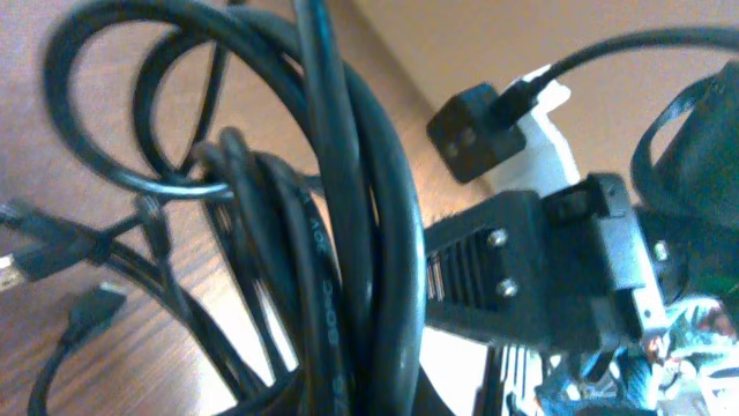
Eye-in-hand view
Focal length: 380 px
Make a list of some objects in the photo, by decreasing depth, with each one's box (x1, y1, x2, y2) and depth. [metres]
black cable connector: [28, 283, 126, 416]; 0.215 m
black cable connector: [427, 81, 536, 183]; 0.190 m
black cable: [28, 344, 72, 416]; 0.185 m

